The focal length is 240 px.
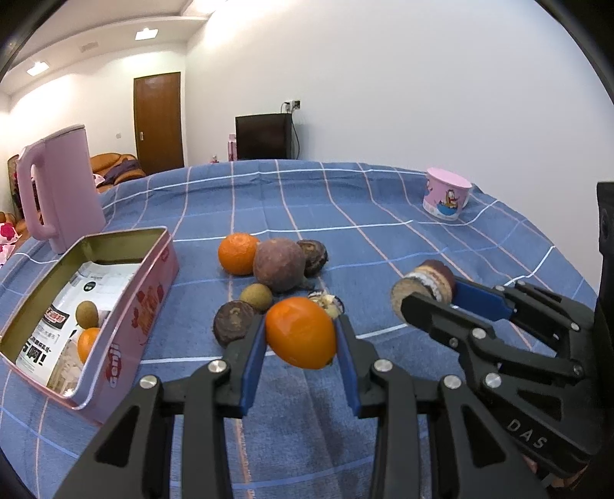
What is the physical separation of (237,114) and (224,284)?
254.5 cm

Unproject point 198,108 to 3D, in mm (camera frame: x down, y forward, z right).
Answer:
(-2355, 2776, -1557)

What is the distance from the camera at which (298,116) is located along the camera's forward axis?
1.52 meters

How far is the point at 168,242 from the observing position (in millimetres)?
211

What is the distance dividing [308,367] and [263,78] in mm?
2278

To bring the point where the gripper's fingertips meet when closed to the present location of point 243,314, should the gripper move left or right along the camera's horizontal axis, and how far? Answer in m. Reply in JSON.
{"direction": "left", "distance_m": 0.040}

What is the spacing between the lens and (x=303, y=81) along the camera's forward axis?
52.45 inches

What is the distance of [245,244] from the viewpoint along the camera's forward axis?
0.733 ft

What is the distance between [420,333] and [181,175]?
18.31 inches

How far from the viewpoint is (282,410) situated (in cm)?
12.2

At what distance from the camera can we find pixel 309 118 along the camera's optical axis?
4.774 feet

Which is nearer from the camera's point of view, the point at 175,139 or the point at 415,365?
the point at 415,365

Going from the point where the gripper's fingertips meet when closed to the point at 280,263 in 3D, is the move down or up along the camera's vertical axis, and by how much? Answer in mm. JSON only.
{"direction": "up", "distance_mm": 34}

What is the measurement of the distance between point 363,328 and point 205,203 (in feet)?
1.12

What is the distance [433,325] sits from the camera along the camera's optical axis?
97 mm

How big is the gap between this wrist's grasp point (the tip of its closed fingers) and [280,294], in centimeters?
8.2

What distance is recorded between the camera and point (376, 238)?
30.9 cm

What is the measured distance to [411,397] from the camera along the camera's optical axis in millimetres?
58

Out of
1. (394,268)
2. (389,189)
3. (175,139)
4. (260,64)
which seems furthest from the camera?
(175,139)

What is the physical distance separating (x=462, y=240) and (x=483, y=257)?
0.177ft

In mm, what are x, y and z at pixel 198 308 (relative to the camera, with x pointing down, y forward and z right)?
(41, 192, -90)

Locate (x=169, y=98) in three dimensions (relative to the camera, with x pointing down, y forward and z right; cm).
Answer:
(-290.6, 290.5, -230.9)

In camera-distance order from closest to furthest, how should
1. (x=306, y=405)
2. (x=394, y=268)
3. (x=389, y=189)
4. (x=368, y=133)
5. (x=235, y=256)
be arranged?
(x=306, y=405) < (x=235, y=256) < (x=394, y=268) < (x=389, y=189) < (x=368, y=133)

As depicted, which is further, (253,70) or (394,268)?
(253,70)

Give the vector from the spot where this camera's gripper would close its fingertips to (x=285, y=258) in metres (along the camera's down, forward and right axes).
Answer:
(-0.038, 0.058, -0.012)

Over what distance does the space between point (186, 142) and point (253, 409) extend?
4697 mm

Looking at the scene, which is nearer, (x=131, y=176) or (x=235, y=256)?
(x=235, y=256)
